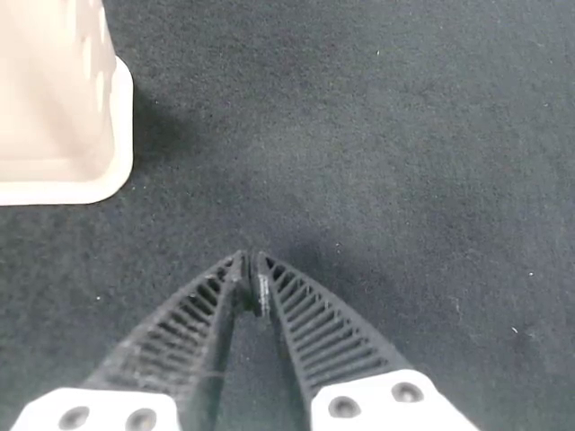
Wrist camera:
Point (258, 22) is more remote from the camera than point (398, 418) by 12.8 centimeters.
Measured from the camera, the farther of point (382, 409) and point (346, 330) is point (346, 330).
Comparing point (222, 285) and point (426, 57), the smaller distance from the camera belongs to point (222, 285).
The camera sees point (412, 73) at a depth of 21.0 centimeters.
